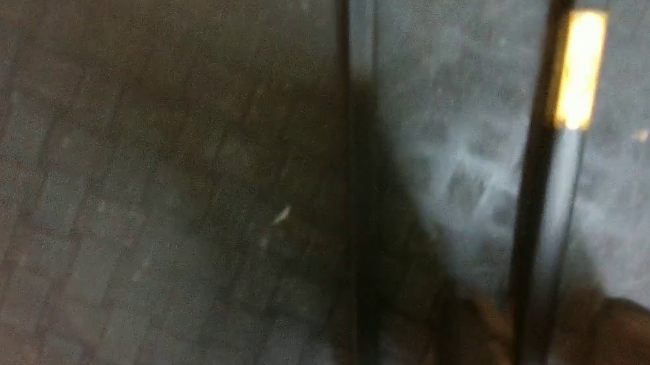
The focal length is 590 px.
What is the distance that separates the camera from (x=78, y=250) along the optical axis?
0.129 m

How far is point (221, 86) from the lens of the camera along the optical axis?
0.407ft

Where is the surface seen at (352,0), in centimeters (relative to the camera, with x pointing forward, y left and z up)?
(12.1, -0.6, 3.7)

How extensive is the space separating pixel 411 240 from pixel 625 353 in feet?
0.147

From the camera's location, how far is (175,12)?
122 mm

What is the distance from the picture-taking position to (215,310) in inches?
5.11

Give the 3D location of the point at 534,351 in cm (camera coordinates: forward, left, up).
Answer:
(12.9, -4.5, -3.6)

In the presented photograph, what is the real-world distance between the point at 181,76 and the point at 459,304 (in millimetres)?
72

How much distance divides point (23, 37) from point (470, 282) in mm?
107

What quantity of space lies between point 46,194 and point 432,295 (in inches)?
3.37

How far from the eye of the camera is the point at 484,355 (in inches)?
3.46

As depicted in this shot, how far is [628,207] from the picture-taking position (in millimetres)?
127

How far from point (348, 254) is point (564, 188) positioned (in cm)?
4.7

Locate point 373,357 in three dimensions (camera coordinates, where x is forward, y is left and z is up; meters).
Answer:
(0.131, -0.011, -0.038)

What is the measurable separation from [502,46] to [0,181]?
0.109m

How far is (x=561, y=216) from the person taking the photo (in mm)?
125

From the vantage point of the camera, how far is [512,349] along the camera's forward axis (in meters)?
0.130

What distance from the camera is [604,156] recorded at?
125 mm
